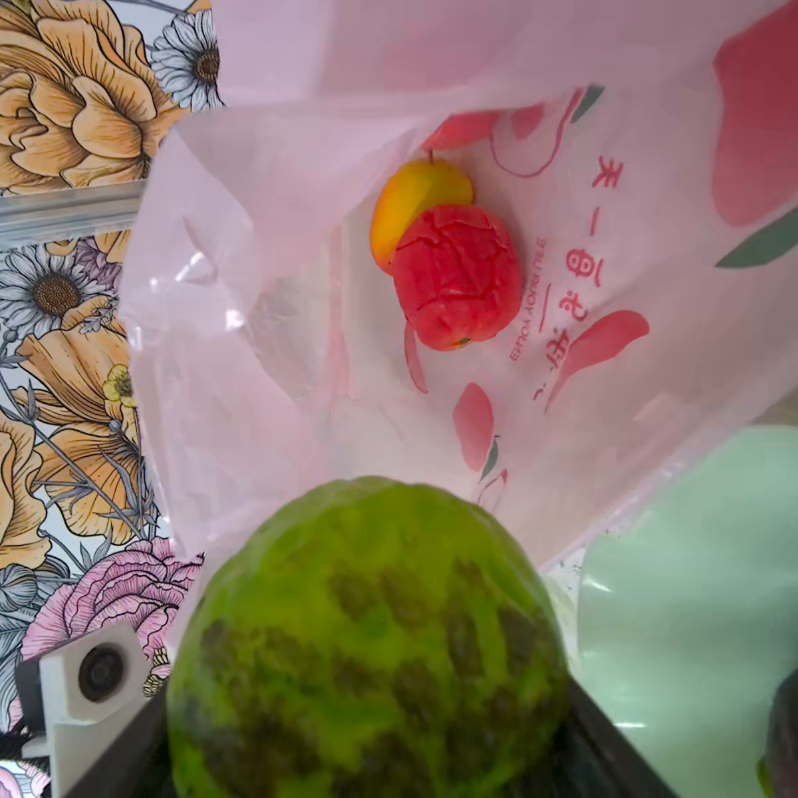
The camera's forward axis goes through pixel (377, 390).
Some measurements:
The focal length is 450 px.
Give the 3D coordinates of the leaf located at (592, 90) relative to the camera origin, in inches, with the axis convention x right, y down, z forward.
(3.6, -5.0, 7.1)

